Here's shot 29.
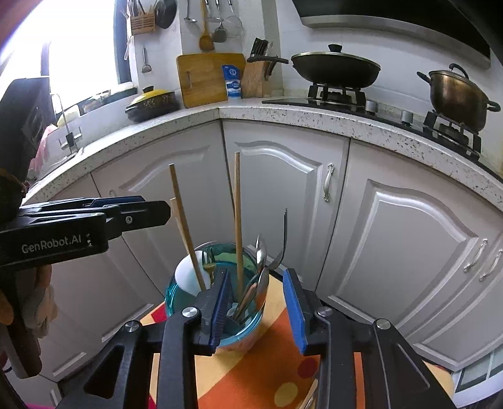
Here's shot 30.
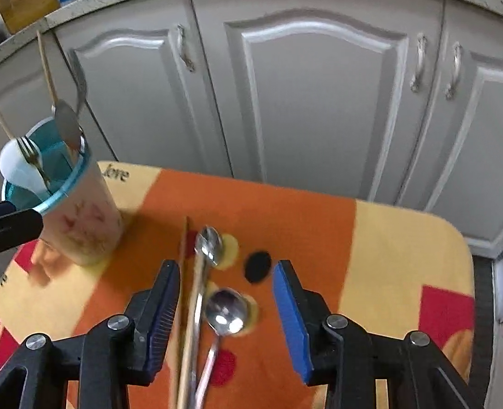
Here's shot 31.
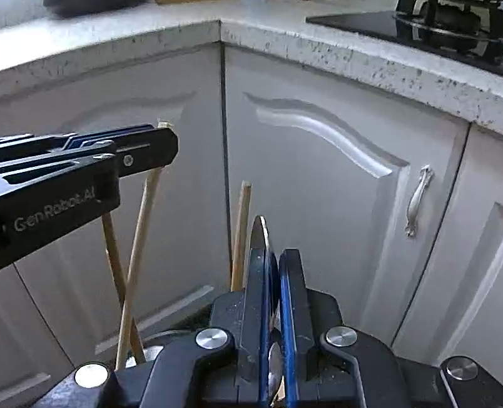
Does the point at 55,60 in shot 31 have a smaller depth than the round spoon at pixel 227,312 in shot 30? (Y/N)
N.

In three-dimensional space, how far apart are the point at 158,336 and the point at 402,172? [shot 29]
Approximately 46.1 centimetres.

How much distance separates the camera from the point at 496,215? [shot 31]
Approximately 39.4 centimetres.

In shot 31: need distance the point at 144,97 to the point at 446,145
Approximately 46.4 centimetres.

